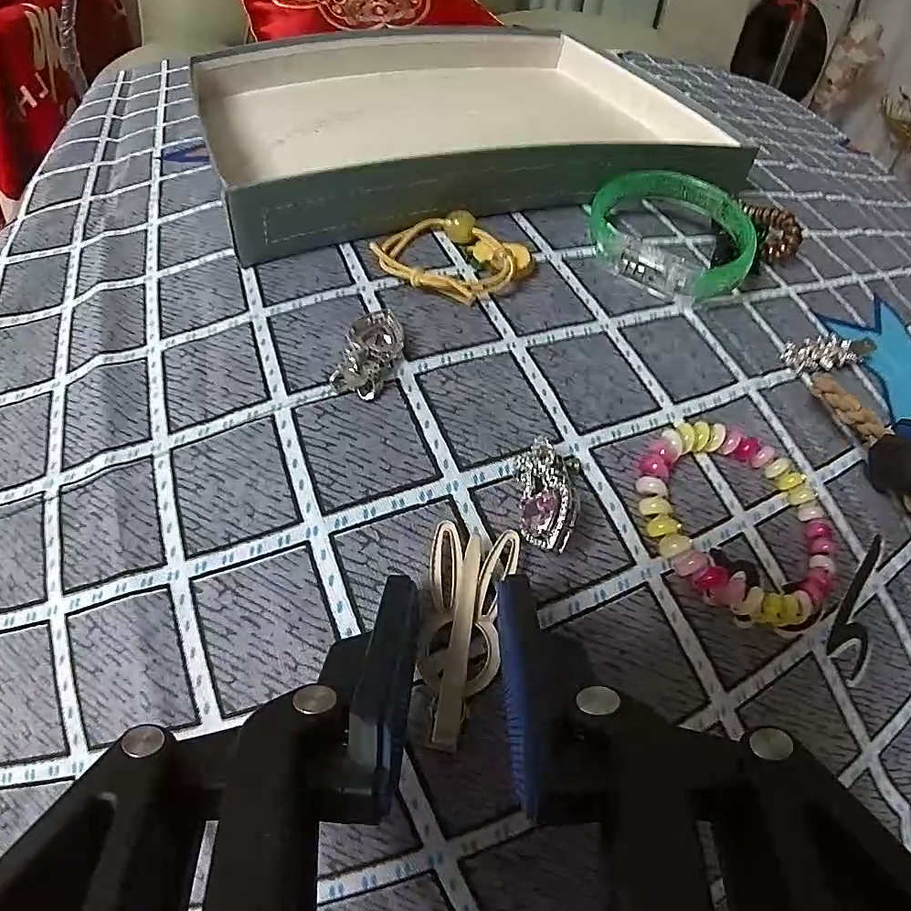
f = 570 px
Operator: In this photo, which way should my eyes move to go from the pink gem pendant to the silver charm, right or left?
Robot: left
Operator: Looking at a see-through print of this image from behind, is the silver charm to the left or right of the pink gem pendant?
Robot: right
